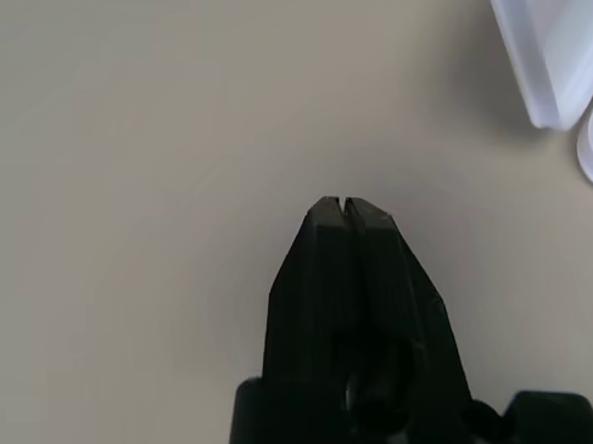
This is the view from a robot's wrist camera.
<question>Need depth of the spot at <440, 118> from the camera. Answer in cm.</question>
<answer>~17.2 centimeters.</answer>
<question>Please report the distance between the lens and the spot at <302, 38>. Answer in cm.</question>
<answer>~19.9 centimeters.</answer>
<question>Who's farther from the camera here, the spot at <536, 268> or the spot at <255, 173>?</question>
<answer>The spot at <255, 173>.</answer>
